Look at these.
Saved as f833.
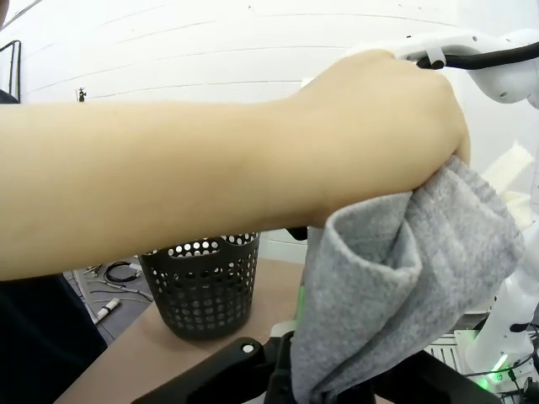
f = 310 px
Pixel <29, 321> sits 36 centimetres from the camera.
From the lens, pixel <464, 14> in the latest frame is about 129 centimetres away.
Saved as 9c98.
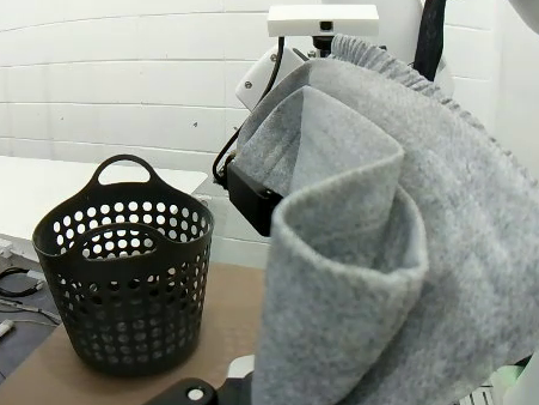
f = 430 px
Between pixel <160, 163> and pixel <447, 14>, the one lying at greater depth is pixel <160, 163>.
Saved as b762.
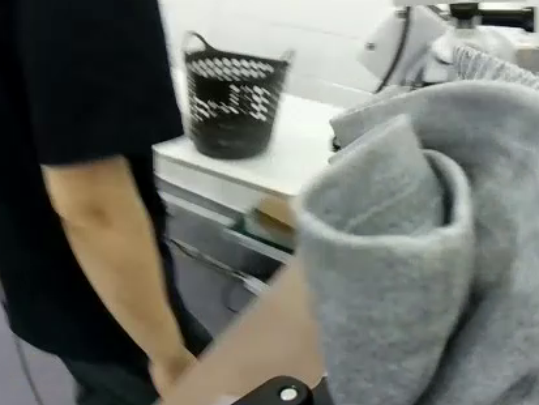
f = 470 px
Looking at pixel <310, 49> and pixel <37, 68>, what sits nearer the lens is pixel <37, 68>.
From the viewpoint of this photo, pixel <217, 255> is 210 centimetres away.
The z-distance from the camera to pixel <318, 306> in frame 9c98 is 7 centimetres.
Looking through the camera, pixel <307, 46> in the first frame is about 161 centimetres away.
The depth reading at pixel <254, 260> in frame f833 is 56 centimetres.
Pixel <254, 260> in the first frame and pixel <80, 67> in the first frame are 240 centimetres apart.
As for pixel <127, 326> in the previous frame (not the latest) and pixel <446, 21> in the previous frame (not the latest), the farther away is pixel <446, 21> in the previous frame (not the latest).
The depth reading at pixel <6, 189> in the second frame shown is 114 centimetres.
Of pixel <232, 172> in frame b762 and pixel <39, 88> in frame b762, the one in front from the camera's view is pixel <39, 88> in frame b762.
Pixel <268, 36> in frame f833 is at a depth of 164 centimetres.
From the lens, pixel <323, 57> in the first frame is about 162 centimetres away.
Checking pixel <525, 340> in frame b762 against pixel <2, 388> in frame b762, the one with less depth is pixel <525, 340> in frame b762.
